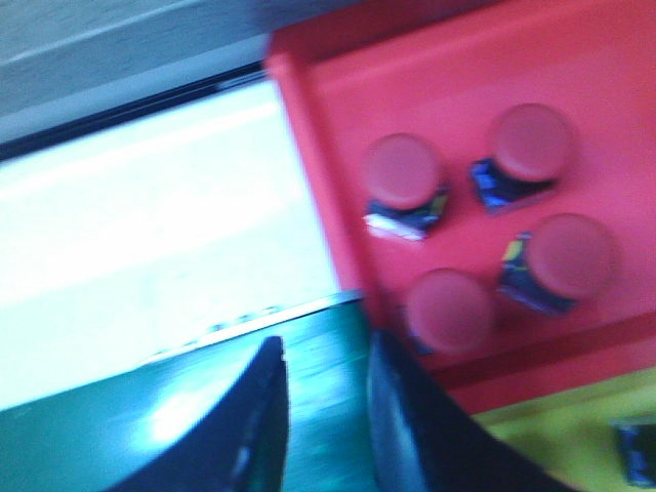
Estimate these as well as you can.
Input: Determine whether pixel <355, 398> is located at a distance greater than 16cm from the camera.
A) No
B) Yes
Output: B
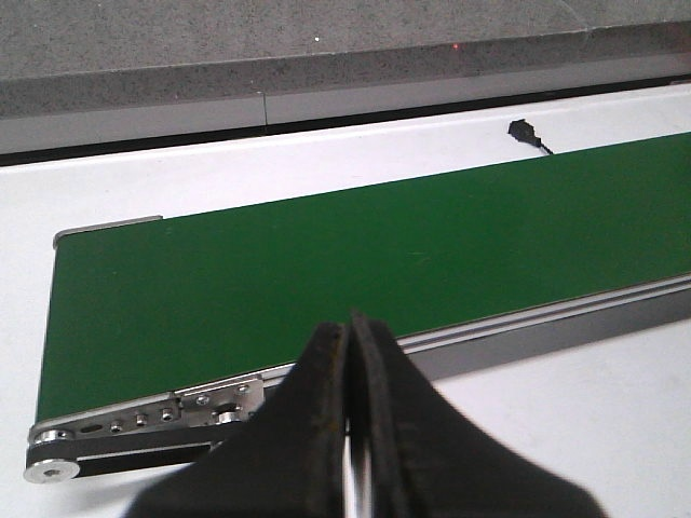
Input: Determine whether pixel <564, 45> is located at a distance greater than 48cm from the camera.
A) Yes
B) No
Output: A
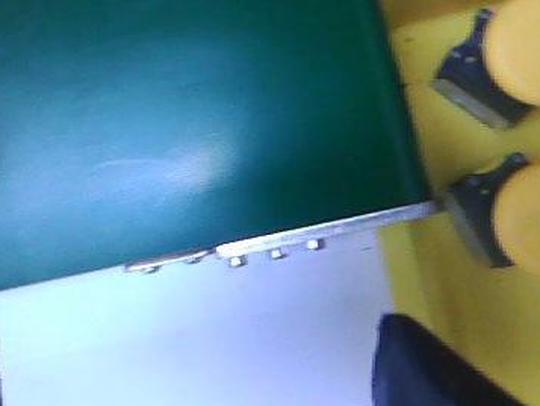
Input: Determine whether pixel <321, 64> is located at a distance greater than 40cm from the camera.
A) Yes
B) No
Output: B
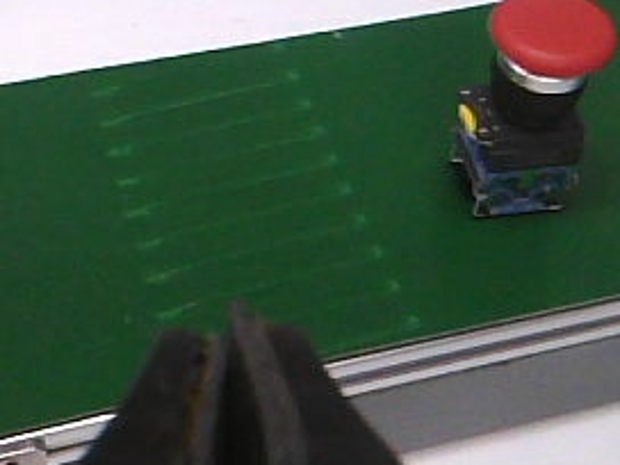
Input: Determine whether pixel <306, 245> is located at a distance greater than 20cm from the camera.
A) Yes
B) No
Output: A
